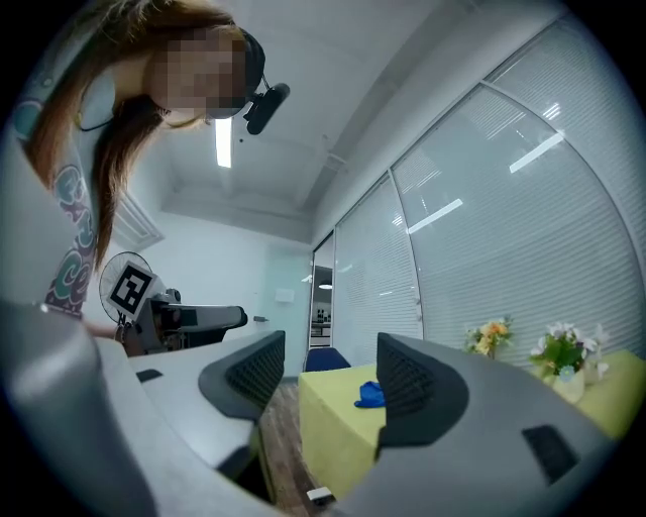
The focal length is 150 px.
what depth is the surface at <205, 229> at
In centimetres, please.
Roughly 216.1 centimeters from the viewpoint.
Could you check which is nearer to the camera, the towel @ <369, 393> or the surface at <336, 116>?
Looks like the towel @ <369, 393>.
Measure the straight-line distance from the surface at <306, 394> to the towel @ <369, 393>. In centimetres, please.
They're about 24.4 centimeters apart.
